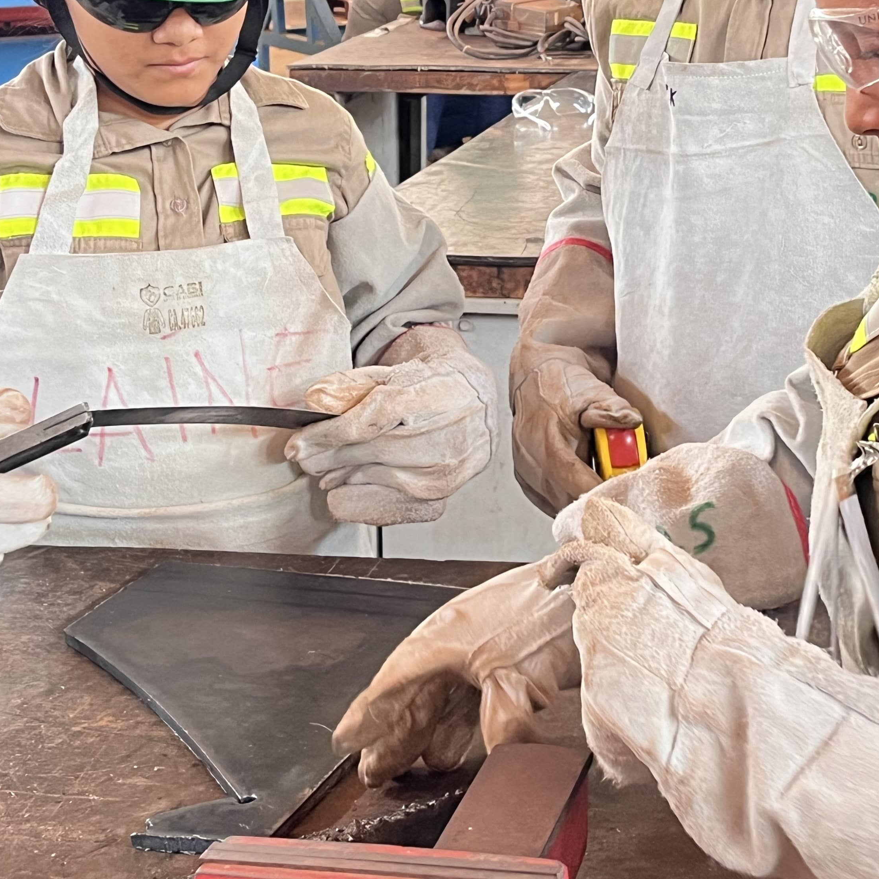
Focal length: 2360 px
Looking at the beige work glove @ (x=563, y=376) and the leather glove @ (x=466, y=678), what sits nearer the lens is the leather glove.
